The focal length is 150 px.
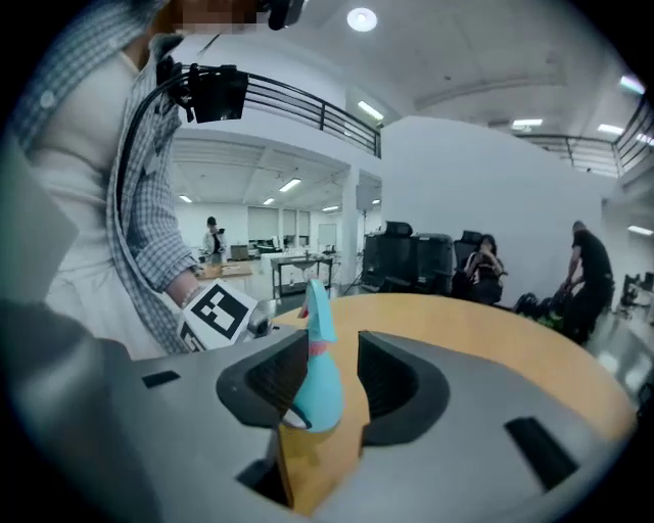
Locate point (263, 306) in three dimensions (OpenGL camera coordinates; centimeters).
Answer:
(-98.0, -71.1, -208.5)

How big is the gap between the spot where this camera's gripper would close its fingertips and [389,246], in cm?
155.1

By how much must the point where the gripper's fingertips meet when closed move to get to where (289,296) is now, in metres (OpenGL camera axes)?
(-0.664, -0.583, -2.350)

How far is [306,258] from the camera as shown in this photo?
2684 millimetres

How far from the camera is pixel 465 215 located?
70.18 inches

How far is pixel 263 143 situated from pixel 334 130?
1.445m

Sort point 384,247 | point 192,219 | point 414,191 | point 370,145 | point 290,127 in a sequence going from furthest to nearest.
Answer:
point 192,219
point 370,145
point 414,191
point 290,127
point 384,247

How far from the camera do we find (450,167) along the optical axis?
1.824m

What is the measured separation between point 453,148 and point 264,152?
3.204 metres

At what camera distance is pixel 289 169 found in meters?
3.304

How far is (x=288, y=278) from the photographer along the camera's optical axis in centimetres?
277.1

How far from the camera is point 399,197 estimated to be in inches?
107.25

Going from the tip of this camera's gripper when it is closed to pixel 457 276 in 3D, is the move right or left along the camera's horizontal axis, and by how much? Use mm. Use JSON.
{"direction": "right", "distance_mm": 1544}

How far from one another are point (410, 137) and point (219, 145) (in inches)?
138.07

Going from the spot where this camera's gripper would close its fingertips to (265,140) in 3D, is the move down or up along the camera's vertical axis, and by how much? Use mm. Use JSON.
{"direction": "up", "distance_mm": 1794}

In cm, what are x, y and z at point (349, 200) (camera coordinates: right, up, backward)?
(36.3, 105.9, -270.1)

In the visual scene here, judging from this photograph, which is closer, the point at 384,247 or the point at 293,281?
the point at 384,247

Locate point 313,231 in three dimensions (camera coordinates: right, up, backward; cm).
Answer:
(-59.9, 95.7, -534.4)

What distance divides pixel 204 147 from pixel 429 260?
4138mm

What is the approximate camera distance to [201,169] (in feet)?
8.768

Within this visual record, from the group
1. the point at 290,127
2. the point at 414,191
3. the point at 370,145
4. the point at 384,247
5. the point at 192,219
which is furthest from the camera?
the point at 192,219

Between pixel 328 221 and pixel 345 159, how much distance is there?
2.973 metres

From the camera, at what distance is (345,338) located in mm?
347

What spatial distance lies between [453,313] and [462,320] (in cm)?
5.1

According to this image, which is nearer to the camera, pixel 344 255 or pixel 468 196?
pixel 468 196

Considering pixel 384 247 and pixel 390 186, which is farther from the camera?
pixel 390 186

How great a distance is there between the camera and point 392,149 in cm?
263.0
